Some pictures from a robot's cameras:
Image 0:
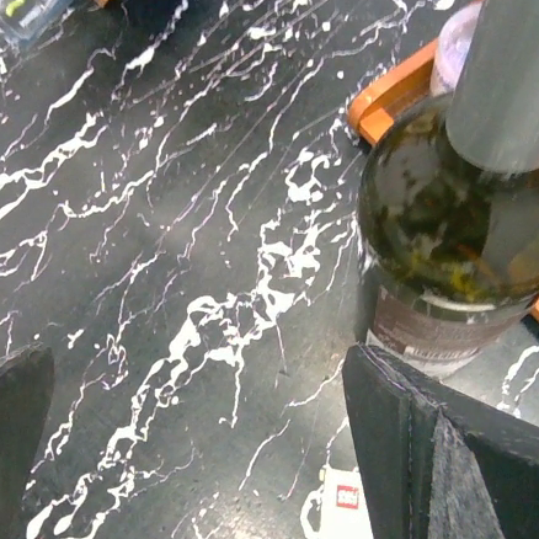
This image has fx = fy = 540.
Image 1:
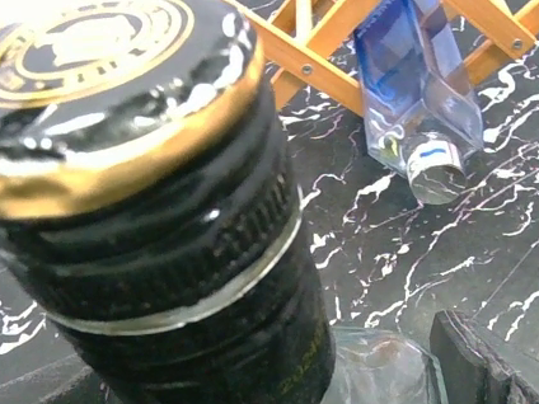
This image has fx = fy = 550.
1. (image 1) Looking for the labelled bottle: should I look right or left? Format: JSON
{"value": "right"}
